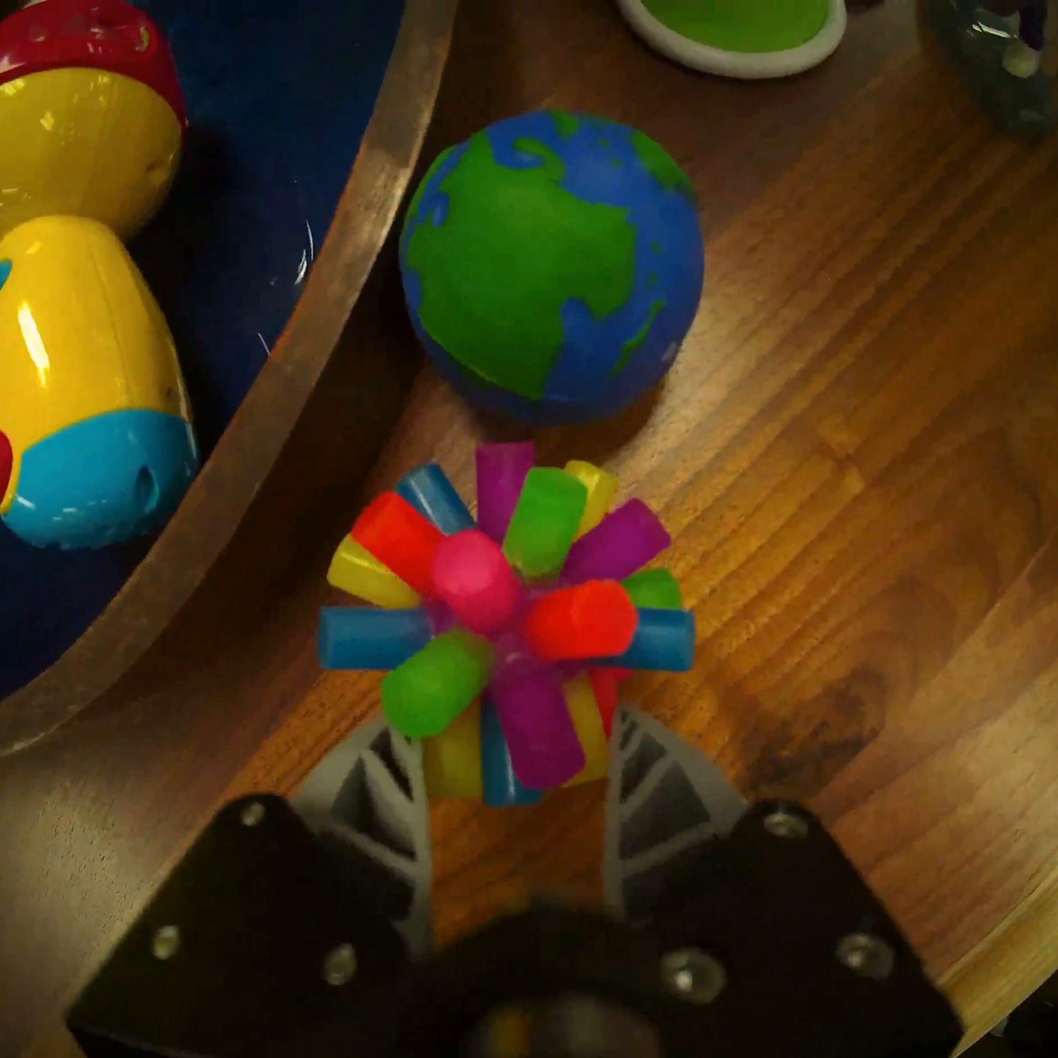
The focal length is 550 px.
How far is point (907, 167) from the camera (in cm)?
13.2
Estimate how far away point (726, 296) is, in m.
0.142
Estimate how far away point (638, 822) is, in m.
0.087
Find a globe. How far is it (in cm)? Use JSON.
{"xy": [549, 231], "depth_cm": 8.6}
